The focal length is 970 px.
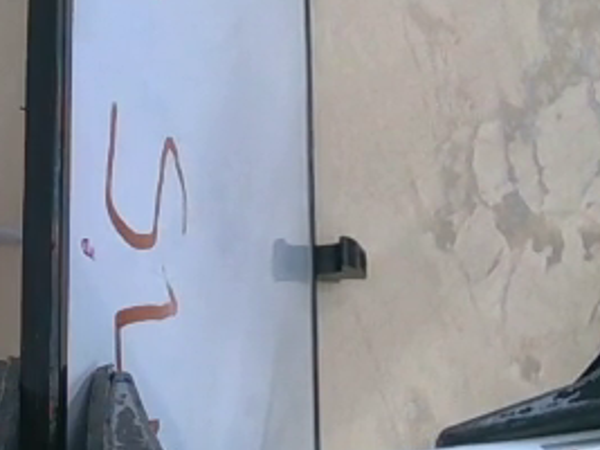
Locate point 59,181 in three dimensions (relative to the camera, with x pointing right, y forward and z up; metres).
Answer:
(-0.035, 0.135, 0.006)

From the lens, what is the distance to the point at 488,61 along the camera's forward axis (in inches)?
20.76

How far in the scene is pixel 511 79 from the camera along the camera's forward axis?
0.533 metres

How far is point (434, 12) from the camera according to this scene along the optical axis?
51.2 centimetres

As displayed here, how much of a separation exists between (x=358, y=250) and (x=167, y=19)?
0.253 metres

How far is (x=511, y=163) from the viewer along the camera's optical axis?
524 millimetres

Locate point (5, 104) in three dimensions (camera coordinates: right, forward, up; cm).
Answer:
(-11.9, 37.7, 4.9)

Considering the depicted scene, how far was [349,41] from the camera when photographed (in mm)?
478

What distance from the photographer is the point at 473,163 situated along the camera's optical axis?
0.510 meters

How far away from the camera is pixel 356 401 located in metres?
0.450

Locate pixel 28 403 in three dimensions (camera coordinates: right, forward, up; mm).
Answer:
(-36, 122, -23)

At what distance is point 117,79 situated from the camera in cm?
16.4

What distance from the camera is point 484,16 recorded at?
1.737 ft
